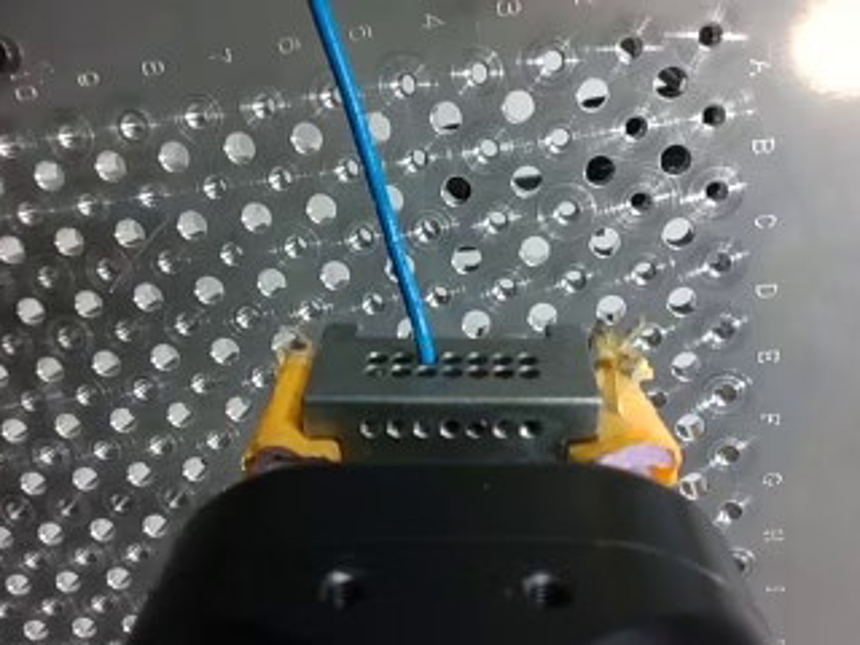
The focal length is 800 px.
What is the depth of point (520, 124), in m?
0.223
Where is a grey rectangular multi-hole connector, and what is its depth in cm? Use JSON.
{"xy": [501, 404], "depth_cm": 11.5}
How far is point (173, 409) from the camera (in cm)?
26.5
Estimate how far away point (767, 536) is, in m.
0.257
